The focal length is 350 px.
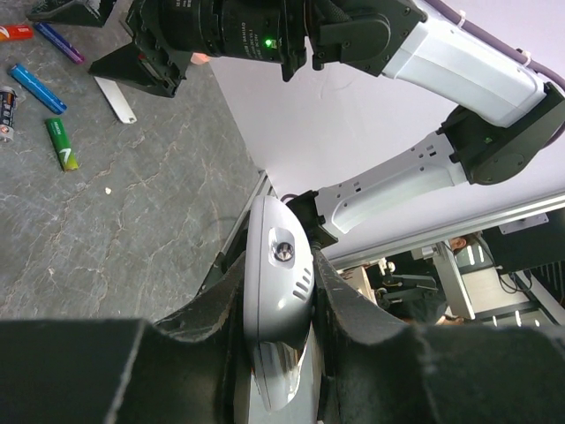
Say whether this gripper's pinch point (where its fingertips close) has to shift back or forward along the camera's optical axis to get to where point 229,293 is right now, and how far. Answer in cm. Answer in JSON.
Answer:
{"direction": "back", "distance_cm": 5.3}

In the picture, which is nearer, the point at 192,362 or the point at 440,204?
the point at 192,362

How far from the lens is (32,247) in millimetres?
232

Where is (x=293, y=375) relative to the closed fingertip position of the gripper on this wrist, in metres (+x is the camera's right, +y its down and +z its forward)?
(0.004, 0.030, -0.045)

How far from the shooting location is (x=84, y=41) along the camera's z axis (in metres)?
0.350

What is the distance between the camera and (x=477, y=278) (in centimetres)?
415.0

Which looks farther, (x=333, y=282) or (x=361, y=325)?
(x=333, y=282)

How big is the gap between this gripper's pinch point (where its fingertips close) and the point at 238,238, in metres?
0.404

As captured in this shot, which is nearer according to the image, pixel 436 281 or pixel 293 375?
pixel 293 375

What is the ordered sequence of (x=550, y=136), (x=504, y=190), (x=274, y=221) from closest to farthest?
1. (x=274, y=221)
2. (x=550, y=136)
3. (x=504, y=190)

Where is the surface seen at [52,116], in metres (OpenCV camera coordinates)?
(-0.194, -0.080, 0.282)

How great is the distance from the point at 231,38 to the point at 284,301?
0.244 meters

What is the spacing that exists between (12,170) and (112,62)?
156mm

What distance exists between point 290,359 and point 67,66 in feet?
1.145

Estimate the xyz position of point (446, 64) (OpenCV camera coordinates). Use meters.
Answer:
(0.140, -0.132, 0.304)

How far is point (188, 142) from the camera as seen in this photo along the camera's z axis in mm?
501

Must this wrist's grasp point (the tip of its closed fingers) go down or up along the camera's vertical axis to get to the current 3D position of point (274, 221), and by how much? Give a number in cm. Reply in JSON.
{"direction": "up", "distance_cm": 1.7}

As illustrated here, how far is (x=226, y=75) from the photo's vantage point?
0.731 m

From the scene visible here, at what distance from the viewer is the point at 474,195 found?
0.822 m

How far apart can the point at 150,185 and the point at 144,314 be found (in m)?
0.143

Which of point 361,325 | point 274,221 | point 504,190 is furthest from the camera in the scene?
point 504,190

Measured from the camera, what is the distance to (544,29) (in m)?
0.650

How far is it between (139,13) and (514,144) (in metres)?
0.385

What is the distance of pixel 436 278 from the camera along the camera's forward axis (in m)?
1.407

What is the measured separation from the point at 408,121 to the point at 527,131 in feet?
1.377

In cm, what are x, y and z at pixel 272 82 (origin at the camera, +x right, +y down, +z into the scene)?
(-3.4, -27.8, 73.7)

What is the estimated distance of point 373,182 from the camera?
1.520ft
